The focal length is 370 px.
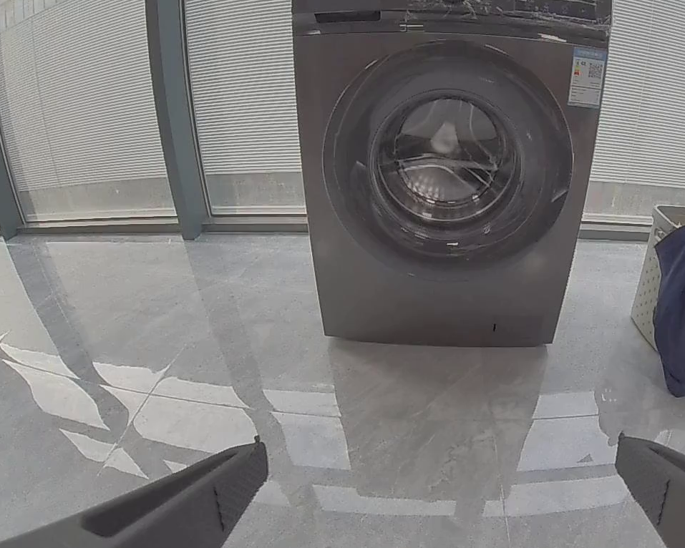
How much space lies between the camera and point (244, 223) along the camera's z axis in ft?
5.555

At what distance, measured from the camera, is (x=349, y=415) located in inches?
30.83

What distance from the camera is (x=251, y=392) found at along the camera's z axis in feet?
2.862

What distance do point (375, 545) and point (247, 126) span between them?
1.520 metres

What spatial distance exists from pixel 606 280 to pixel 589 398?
0.606 meters

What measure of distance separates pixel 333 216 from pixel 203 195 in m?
1.134

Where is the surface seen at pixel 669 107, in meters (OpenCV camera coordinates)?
(1.327, -0.710, 1.079)

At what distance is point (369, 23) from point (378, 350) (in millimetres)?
736

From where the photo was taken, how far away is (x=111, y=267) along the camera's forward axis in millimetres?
1530

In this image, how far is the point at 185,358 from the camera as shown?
39.18 inches

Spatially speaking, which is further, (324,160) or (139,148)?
(139,148)

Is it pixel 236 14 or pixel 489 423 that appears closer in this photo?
pixel 489 423

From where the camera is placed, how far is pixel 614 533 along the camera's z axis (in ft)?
1.451

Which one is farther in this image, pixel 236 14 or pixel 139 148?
pixel 139 148

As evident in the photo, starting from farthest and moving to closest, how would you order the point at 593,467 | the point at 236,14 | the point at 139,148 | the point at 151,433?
the point at 139,148 → the point at 236,14 → the point at 151,433 → the point at 593,467

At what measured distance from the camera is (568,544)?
1.492 ft

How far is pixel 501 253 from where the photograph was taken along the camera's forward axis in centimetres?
75.3

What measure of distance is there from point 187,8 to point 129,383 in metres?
1.409

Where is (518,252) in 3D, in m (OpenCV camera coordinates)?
(0.375, -0.045, 0.741)

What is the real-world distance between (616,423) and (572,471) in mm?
173

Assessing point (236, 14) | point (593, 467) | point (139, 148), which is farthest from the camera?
point (139, 148)

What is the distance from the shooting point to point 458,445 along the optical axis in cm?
67.6

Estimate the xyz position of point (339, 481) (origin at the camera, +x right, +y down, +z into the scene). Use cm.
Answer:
(-1.9, 38.2, 65.0)
